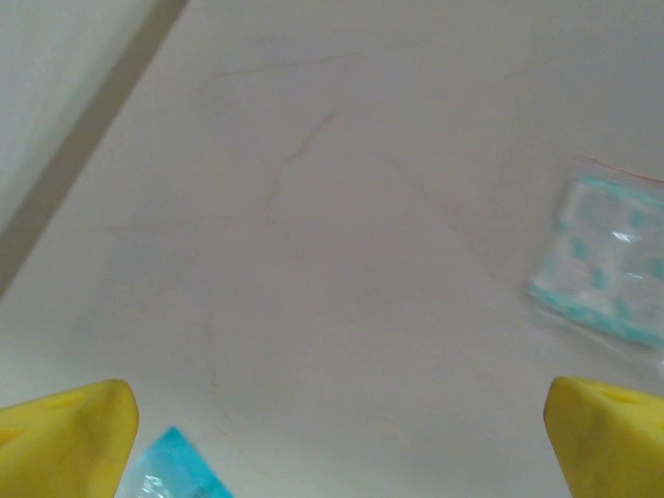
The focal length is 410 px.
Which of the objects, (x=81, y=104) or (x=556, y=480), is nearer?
(x=556, y=480)

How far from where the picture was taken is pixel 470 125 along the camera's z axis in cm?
29.0

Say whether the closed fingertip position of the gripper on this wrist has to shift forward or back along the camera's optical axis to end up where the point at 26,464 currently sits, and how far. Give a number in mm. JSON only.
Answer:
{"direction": "back", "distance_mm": 30}

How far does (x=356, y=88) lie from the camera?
1.081 feet

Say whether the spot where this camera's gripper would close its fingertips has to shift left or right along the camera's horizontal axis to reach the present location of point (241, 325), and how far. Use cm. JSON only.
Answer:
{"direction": "left", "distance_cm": 5.9}

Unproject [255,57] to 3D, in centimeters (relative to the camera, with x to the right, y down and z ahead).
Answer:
(-7.1, -17.6, 37.4)

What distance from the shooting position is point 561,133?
271 mm

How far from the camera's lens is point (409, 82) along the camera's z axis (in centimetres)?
32.0

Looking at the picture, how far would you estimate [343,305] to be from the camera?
0.248 meters

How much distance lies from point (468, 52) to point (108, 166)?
12.36 inches

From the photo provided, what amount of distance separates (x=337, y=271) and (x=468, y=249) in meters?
0.081

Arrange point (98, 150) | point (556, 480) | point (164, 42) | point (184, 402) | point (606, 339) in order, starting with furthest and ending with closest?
point (164, 42), point (98, 150), point (184, 402), point (606, 339), point (556, 480)

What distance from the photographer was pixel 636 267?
21.9cm

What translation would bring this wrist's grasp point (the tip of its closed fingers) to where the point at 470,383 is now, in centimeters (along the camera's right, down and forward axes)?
(7.1, 3.6, 12.1)

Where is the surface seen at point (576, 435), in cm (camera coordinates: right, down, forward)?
(5.0, 3.8, 8.3)

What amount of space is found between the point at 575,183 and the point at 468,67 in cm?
12.8

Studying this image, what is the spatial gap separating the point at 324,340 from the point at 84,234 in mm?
215

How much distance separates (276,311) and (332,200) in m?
0.086

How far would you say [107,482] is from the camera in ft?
0.275

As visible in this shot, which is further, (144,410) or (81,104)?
(81,104)

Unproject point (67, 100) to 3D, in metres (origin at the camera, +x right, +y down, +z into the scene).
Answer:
(-0.252, -0.141, 0.385)

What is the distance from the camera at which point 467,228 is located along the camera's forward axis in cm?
25.4

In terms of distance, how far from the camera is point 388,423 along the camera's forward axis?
0.701 feet

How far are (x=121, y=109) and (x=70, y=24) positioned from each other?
92 mm

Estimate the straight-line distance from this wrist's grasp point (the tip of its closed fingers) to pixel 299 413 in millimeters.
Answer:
144

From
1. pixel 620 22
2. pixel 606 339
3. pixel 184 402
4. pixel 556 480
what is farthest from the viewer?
pixel 620 22
